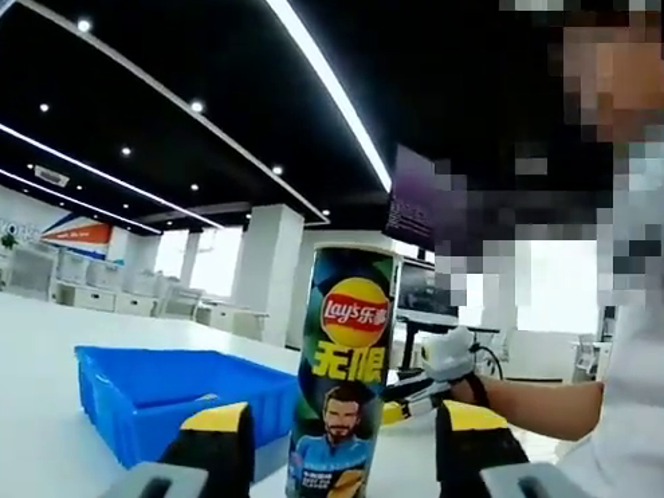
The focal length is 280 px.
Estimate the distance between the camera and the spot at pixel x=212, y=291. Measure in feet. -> Roughly 17.7 ft from the viewpoint.
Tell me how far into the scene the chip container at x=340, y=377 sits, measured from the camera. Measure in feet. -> Roughly 0.5 ft.
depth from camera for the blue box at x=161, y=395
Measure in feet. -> That's 0.9 ft.
